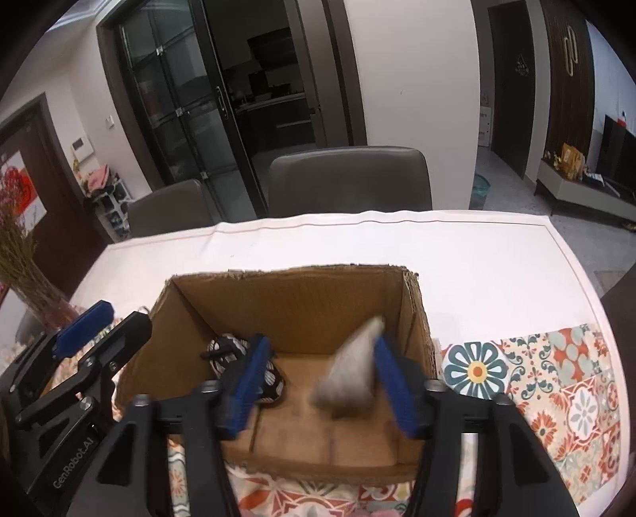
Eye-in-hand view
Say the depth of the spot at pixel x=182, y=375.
21.9 cm
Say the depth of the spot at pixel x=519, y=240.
36.7 cm
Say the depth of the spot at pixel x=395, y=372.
9.0 cm
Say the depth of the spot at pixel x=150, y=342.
18.2 cm
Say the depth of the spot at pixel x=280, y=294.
21.4 cm
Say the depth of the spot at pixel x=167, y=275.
48.1 cm
